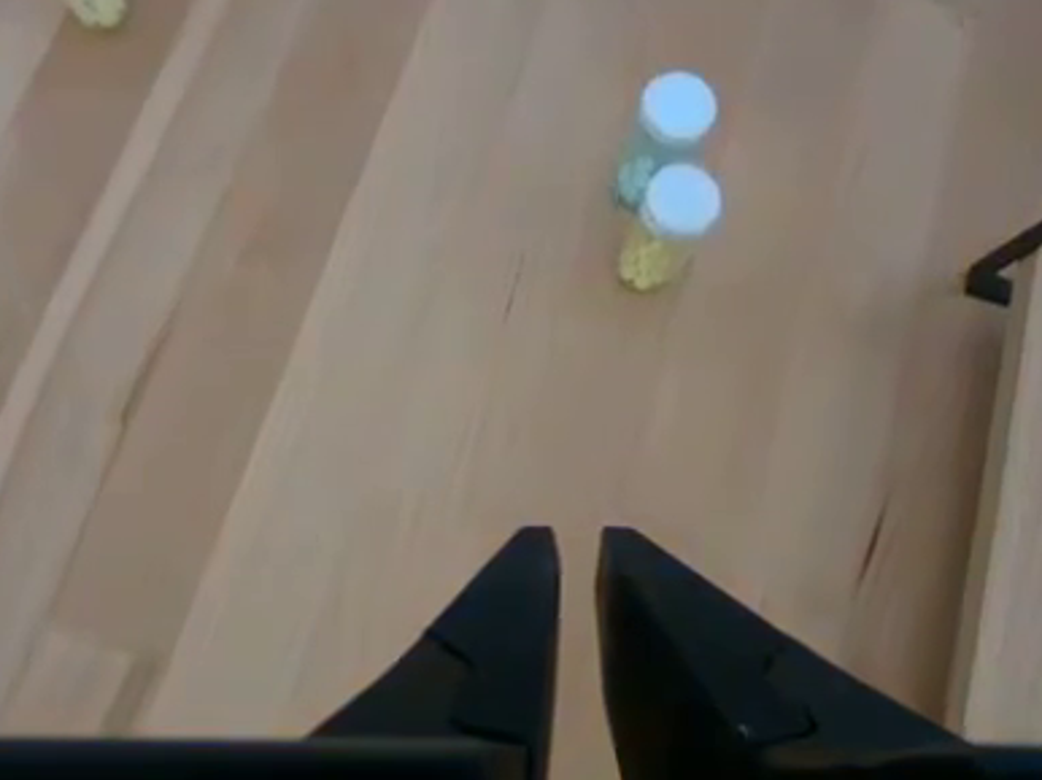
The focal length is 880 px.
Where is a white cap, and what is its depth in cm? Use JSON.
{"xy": [678, 103], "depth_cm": 31.0}
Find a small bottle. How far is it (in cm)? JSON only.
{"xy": [684, 195], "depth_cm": 30.1}
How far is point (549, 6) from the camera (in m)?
0.385
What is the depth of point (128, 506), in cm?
32.6
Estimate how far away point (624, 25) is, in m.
0.386
